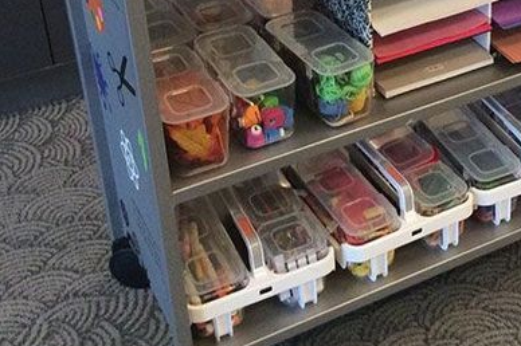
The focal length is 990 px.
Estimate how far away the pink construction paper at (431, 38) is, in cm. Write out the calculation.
Opposite edges: (373, 53), (489, 20)
Real size: about 17.9 cm
Apparent size = sqrt((489 - 373)^2 + (53 - 20)^2) = 121 px
Distance from the camera = focal length * real size / apparent size = 990 * 17.9 / 121 = 146.5 cm
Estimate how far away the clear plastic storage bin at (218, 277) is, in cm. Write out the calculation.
Opposite edges: (204, 200), (222, 337)
Real size: about 20.0 cm
Apparent size = sqrt((222 - 204)^2 + (337 - 200)^2) = 138 px
Distance from the camera = focal length * real size / apparent size = 990 * 20.0 / 138 = 143.5 cm
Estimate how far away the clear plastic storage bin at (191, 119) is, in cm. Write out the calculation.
Opposite edges: (179, 46), (203, 172)
Real size: about 16.8 cm
Apparent size = sqrt((203 - 179)^2 + (172 - 46)^2) = 128 px
Distance from the camera = focal length * real size / apparent size = 990 * 16.8 / 128 = 129.9 cm
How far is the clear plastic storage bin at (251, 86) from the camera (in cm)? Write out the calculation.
Opposite edges: (228, 26), (281, 141)
Real size: about 17.4 cm
Apparent size = sqrt((281 - 228)^2 + (141 - 26)^2) = 127 px
Distance from the camera = focal length * real size / apparent size = 990 * 17.4 / 127 = 135.6 cm
